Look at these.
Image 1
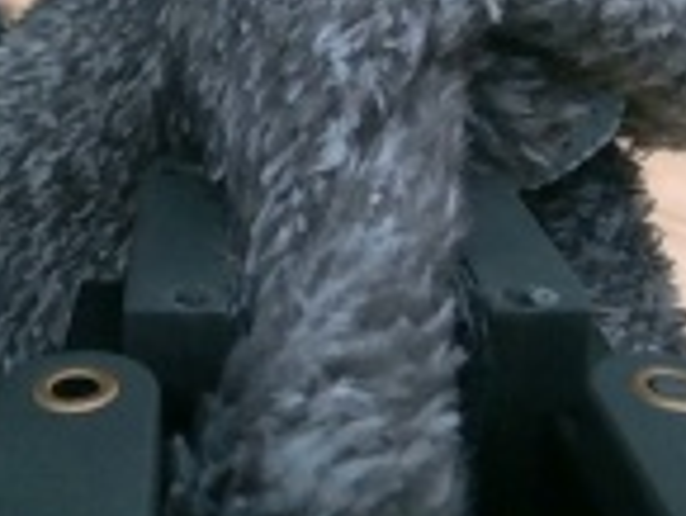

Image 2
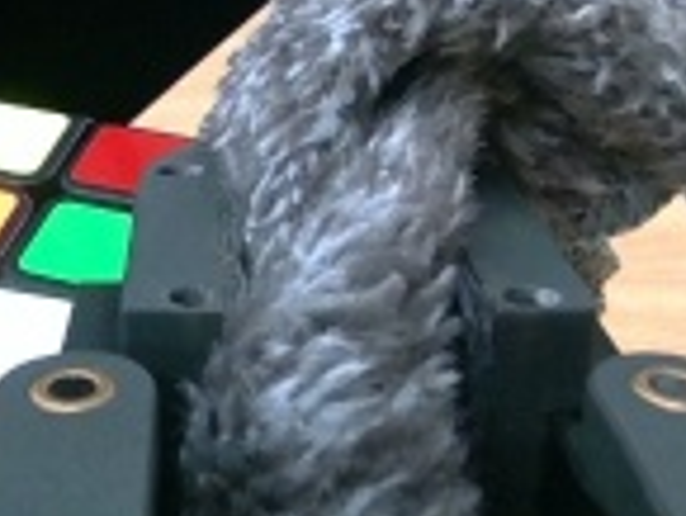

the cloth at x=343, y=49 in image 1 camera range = 0.083 m
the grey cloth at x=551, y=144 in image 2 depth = 0.094 m
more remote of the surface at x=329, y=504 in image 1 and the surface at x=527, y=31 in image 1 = The surface at x=527, y=31 in image 1
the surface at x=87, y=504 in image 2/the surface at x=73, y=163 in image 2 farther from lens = The surface at x=73, y=163 in image 2
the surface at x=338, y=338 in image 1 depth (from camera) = 0.073 m
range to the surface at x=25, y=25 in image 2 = 1.184 m
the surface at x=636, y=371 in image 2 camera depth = 0.077 m
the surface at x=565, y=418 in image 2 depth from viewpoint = 0.079 m
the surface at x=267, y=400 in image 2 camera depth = 0.072 m
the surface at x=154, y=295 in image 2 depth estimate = 0.075 m
